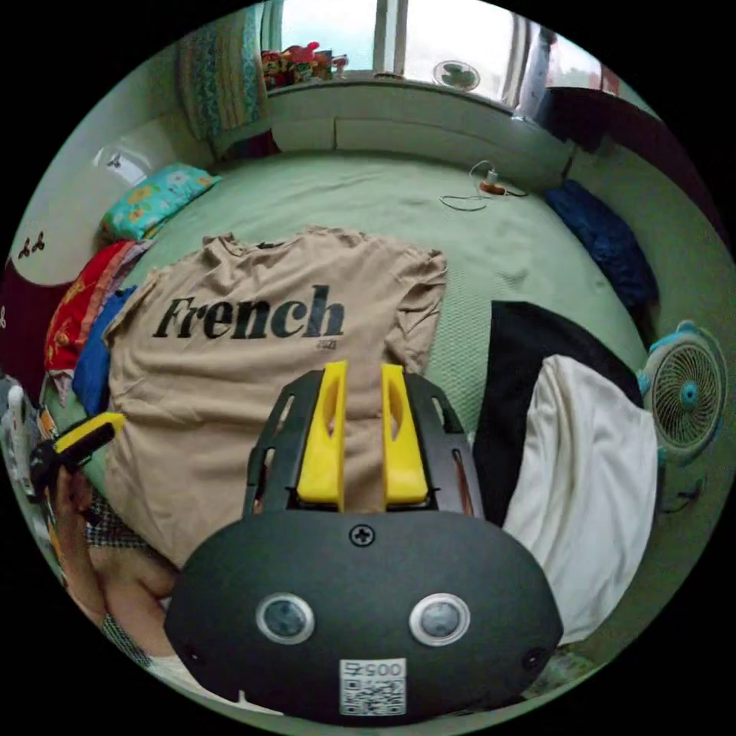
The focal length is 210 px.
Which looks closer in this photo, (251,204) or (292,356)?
(292,356)

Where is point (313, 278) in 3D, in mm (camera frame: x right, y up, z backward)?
(-97, 159, -338)

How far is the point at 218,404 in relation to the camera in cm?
25.3

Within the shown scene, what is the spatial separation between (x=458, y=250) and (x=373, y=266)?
0.211 m

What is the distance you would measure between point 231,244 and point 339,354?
405 mm

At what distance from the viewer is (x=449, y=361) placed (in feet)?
0.937

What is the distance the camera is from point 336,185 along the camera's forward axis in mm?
568

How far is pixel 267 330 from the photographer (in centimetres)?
30.6

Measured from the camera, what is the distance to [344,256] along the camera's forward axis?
1.181 ft

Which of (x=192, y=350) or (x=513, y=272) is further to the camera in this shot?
(x=513, y=272)

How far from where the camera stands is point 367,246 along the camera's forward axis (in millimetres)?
369

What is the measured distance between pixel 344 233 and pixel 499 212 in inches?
22.79

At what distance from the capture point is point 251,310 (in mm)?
315

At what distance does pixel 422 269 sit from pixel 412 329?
0.444 feet

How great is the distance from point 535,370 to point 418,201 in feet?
2.080

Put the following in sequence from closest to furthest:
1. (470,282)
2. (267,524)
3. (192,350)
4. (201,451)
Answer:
(267,524) < (201,451) < (192,350) < (470,282)

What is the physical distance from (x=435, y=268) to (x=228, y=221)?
60.7cm

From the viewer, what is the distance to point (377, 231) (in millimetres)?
424

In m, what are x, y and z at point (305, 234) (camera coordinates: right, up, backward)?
(-0.139, 0.293, -0.392)

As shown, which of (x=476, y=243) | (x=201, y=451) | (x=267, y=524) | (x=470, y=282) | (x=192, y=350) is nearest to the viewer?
(x=267, y=524)

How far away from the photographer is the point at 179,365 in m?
0.273

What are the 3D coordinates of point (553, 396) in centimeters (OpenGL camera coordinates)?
(15.3, -2.1, -13.8)

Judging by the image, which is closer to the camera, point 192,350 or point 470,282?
point 192,350
